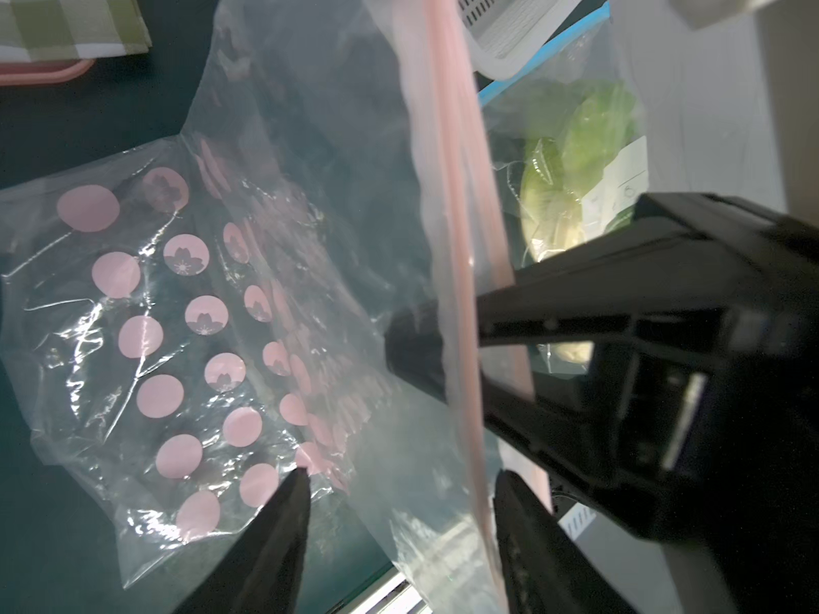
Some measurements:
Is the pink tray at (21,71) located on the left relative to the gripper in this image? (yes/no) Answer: yes
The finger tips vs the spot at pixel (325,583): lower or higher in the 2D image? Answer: The finger tips are higher in the 2D image.
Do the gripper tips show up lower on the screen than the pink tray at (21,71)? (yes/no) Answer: Yes.
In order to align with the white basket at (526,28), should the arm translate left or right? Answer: Pretty sure it's right.
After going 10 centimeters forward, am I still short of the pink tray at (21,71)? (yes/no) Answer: yes
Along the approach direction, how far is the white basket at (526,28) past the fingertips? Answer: 11.1 inches or so.
